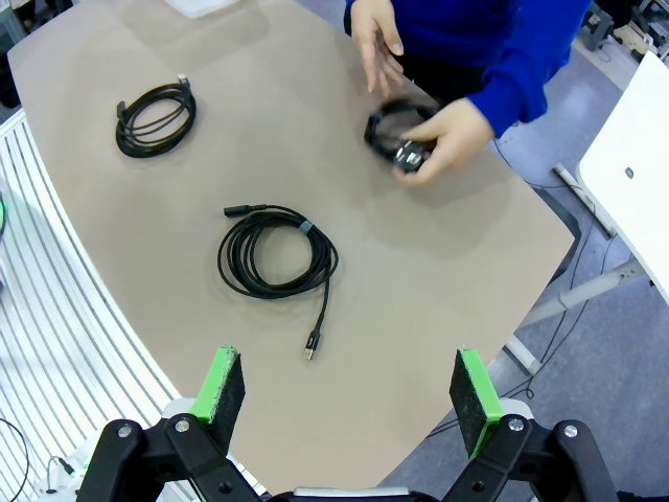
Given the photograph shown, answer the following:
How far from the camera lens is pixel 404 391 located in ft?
1.45

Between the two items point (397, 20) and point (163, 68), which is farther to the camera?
point (397, 20)

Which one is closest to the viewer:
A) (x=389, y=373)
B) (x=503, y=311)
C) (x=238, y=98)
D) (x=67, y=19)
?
(x=389, y=373)

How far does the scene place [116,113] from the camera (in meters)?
0.54

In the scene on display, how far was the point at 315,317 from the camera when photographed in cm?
46.1

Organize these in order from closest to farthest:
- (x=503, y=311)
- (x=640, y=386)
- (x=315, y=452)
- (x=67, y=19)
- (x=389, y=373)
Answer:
(x=315, y=452) → (x=389, y=373) → (x=503, y=311) → (x=67, y=19) → (x=640, y=386)

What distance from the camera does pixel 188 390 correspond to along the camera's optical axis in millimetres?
411

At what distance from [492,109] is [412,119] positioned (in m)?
0.16

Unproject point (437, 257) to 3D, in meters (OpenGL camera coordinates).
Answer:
(0.141, 0.001, -0.509)

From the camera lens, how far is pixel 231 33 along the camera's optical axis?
630 millimetres

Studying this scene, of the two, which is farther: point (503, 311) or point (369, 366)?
point (503, 311)

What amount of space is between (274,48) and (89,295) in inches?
21.84

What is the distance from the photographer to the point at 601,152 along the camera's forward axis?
66.2 centimetres

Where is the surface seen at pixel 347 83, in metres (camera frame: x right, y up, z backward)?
(0.022, 0.302, -0.607)

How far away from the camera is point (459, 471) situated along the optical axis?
4.072 ft

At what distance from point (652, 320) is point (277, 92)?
2170 mm

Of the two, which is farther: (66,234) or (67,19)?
(67,19)

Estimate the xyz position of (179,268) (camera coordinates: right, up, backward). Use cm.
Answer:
(-20.1, -1.3, -46.1)

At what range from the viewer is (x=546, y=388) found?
136.2 cm

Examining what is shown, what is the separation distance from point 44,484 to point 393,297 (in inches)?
26.52

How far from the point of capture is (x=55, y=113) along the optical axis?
0.53 m

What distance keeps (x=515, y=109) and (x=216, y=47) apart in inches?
20.91

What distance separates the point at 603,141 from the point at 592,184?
6.26 inches
